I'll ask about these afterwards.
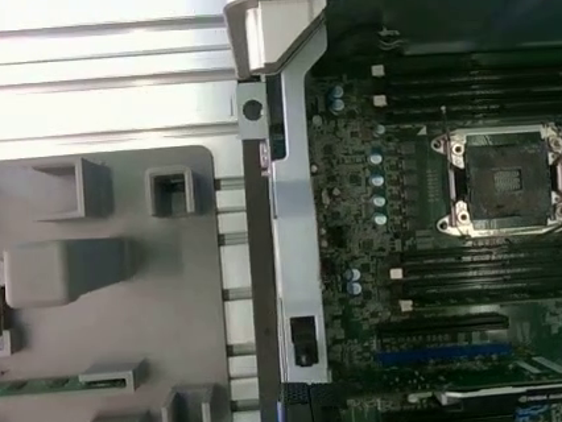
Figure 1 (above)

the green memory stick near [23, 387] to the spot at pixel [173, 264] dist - 12.9 cm
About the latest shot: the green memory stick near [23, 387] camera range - 35.0 cm
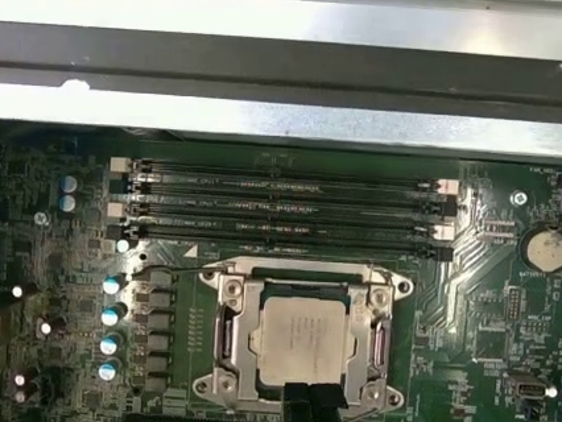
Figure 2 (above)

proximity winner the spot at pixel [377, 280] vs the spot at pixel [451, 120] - the spot at pixel [451, 120]
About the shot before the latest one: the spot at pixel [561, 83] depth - 36.4 cm
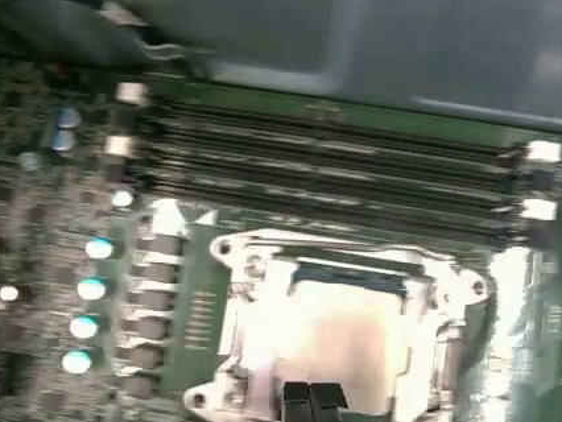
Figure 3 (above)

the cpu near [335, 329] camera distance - 18.7 cm
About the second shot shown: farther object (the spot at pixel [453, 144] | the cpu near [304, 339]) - the cpu near [304, 339]
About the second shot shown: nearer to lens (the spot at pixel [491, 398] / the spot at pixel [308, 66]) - the spot at pixel [308, 66]
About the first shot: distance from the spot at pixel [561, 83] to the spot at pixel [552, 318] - 16.4 cm
